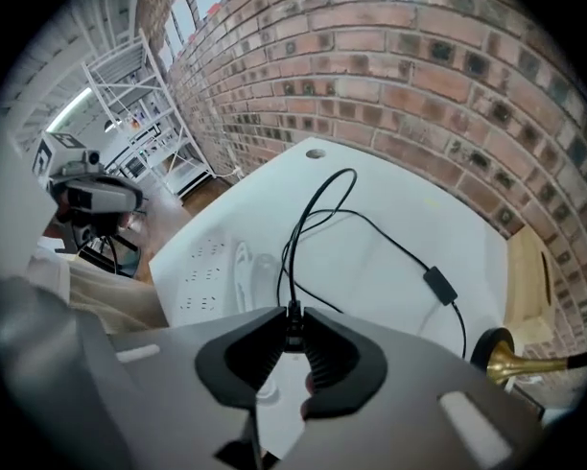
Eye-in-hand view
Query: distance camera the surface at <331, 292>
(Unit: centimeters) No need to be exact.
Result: Roughly 19 cm.
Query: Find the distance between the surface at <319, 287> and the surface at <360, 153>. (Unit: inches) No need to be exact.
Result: Roughly 15 in.
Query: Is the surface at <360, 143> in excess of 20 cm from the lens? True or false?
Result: True.
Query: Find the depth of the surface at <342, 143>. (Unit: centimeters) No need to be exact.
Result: Roughly 39 cm.
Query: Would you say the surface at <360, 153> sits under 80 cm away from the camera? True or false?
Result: True.
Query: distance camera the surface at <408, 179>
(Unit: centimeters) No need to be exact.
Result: Roughly 28 cm.
